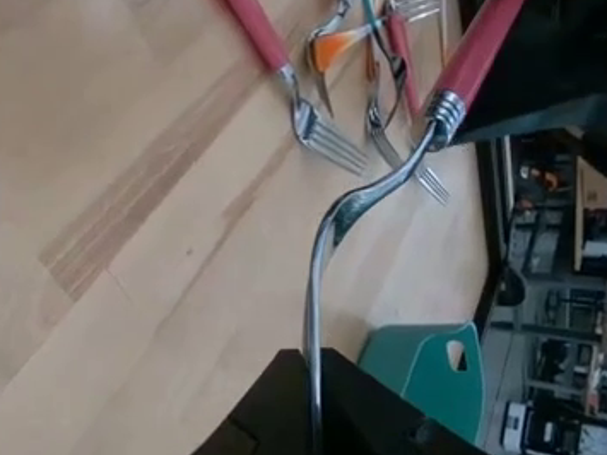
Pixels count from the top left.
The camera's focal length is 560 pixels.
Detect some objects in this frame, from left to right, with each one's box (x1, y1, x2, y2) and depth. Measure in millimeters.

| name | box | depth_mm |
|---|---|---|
| orange handled utensil | [308, 19, 385, 74] | 349 |
| teal plastic bin | [359, 323, 484, 445] | 423 |

